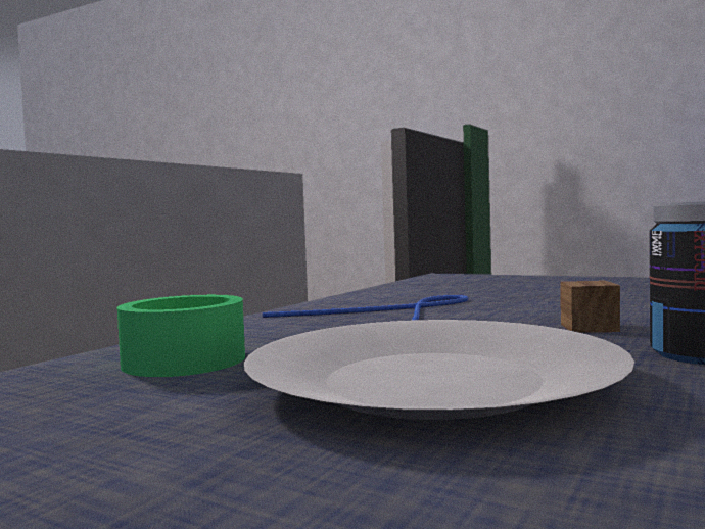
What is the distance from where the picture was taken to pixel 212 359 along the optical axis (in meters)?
0.455

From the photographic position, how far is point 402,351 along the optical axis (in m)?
0.474

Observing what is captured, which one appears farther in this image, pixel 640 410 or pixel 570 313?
pixel 570 313

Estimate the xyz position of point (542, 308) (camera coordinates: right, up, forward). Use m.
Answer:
(0.219, -0.051, 0.694)

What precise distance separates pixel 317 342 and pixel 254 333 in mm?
154

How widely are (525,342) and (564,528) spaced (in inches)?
9.97

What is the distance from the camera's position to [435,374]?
1.339 ft

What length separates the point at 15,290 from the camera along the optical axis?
798 mm

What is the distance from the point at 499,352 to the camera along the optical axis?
0.454 metres

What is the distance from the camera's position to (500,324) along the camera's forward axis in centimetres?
49.4

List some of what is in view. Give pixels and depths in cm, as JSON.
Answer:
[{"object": "plate", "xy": [438, 367], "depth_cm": 42.7}]

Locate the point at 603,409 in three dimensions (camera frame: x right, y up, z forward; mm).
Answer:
(140, -81, 337)

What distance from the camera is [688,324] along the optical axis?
0.421 metres

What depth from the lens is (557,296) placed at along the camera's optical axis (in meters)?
0.791

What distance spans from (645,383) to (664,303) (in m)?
0.081

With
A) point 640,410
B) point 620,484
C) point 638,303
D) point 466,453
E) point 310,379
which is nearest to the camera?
point 620,484

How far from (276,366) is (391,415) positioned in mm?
102

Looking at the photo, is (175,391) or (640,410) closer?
(640,410)
